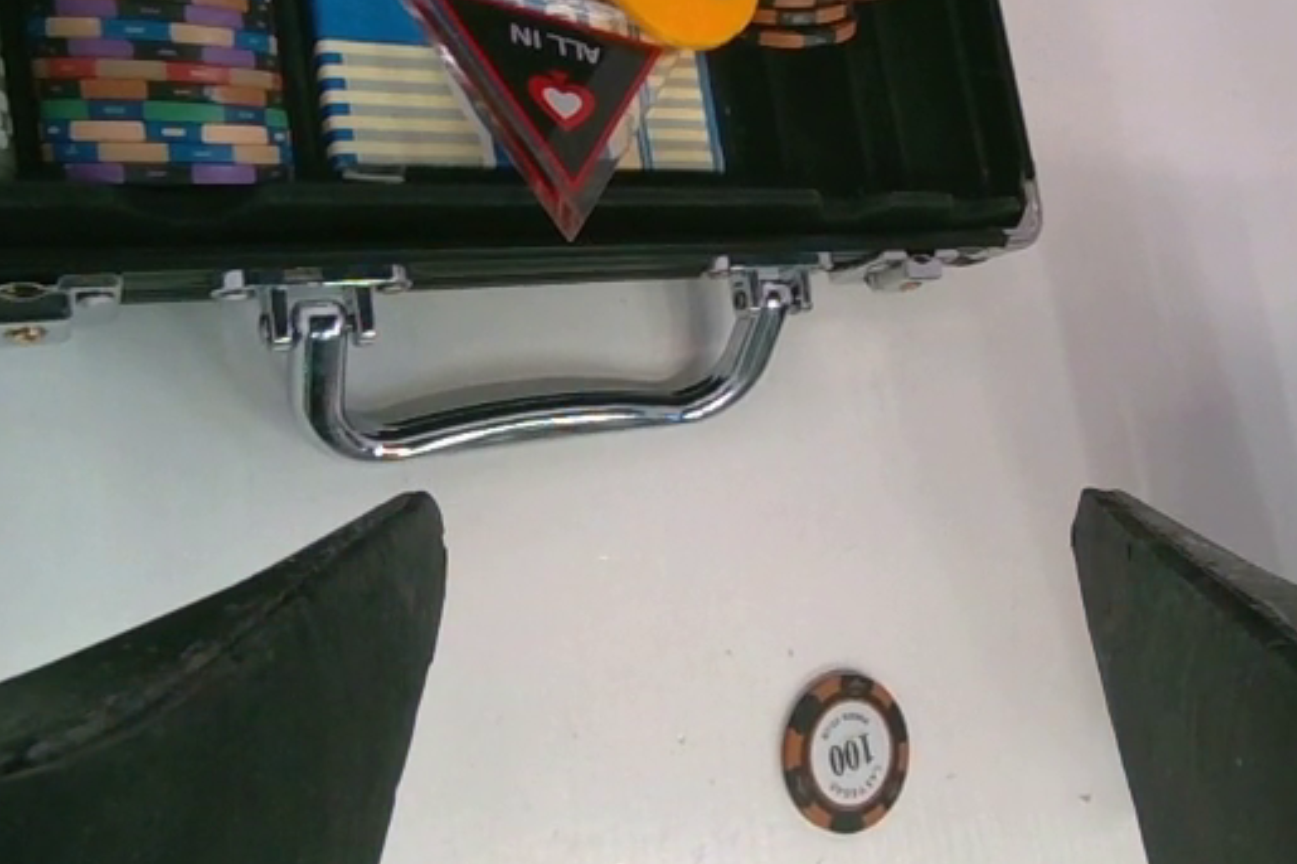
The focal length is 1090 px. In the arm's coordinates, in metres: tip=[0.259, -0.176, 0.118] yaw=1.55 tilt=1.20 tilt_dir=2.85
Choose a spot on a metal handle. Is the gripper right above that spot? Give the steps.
Metal handle: pixel (316, 326)
Going straight down, the gripper lands at: (476, 567)
Error right in the image ≈ -0.044 m
Error up in the image ≈ 0.041 m
Image right, in the arm's axes = (cos(yaw), sin(yaw)) = (cos(1.55), sin(1.55)) = (0.021, 1.000)
Image up, in the arm's axes = (-sin(yaw), cos(yaw)) = (-1.000, 0.021)
Move = error right × image right + error up × image up = -0.044 × (0.021, 1.000) + 0.041 × (-1.000, 0.021) = (-0.042, -0.043) m
Target = tip + move = (0.259, -0.176) + (-0.042, -0.043) = (0.217, -0.219) m
Distance to move = √((-0.042)² + (-0.043)²) = 0.060 m
Lined up (within 0.02 m)? 0.060 ≥ 0.02, so no
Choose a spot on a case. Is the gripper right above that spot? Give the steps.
Case: pixel (872, 192)
Going straight down, the gripper lands at: (476, 567)
Error right in the image ≈ 0.094 m
Error up in the image ≈ 0.102 m
Image right, in the arm's axes = (cos(yaw), sin(yaw)) = (cos(1.55), sin(1.55)) = (0.021, 1.000)
Image up, in the arm's axes = (-sin(yaw), cos(yaw)) = (-1.000, 0.021)
Move = error right × image right + error up × image up = 0.094 × (0.021, 1.000) + 0.102 × (-1.000, 0.021) = (-0.100, 0.096) m
Target = tip + move = (0.259, -0.176) + (-0.100, 0.096) = (0.159, -0.080) m
Distance to move = √((-0.100)² + 0.096²) = 0.139 m
Lined up (within 0.02 m)? 0.139 ≥ 0.02, so no
